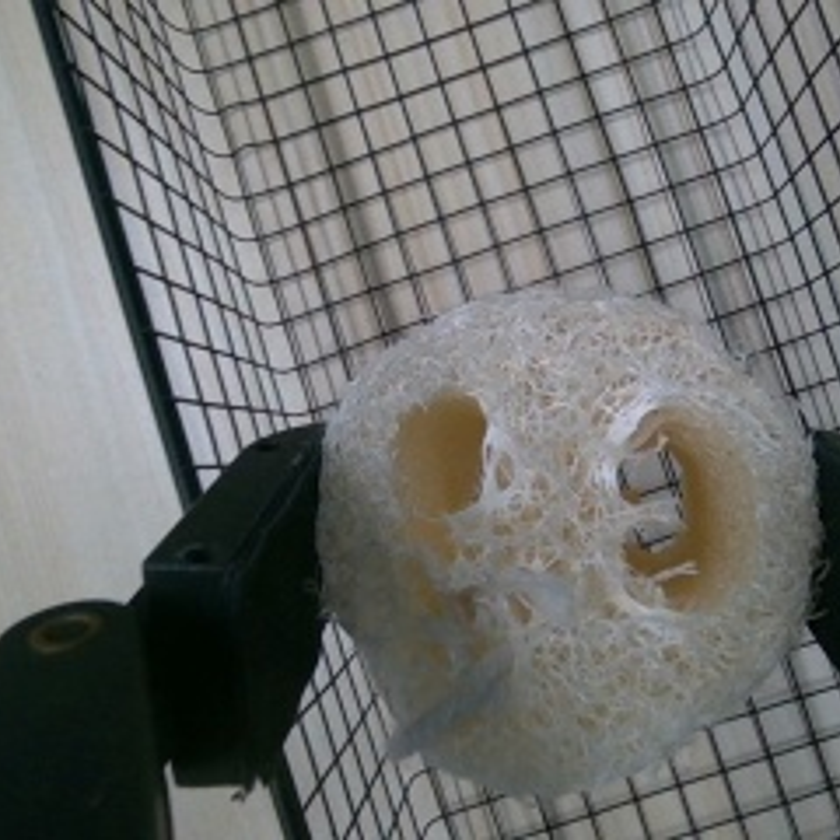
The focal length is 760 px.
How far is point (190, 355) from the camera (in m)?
0.218
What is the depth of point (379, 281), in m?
0.218
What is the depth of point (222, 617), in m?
0.067
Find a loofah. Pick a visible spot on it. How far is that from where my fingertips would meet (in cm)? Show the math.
Where the fingertips would meet: pixel (548, 464), depth ≈ 11.2 cm
Loofah: pixel (558, 642), depth ≈ 8.0 cm
Ahead = object depth − fingertip depth = 8.0 − 11.2 = -3.2 cm
Right of the fingertips ≈ -0.2 cm
Down from the fingertips ≈ 1.7 cm
Total distance = √(ahead² + right² + down²) = √((-3.2)² + (-0.2)² + 1.7²) = 3.6 cm
